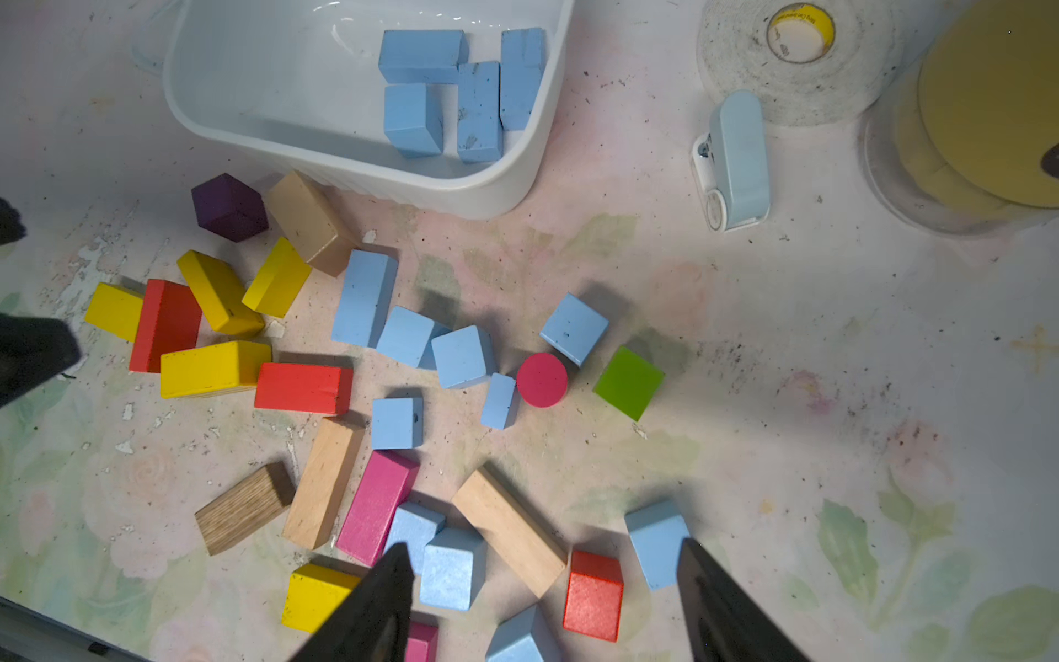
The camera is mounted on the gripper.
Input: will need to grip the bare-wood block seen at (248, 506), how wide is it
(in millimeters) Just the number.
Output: 32
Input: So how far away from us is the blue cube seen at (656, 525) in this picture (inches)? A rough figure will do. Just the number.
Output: 8
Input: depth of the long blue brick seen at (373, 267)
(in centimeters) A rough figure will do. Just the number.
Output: 26
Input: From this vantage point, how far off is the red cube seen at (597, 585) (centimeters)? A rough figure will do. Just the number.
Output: 20
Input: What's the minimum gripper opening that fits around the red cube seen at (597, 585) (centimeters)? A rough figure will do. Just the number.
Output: 3
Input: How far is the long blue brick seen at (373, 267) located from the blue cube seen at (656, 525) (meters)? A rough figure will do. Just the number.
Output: 0.23
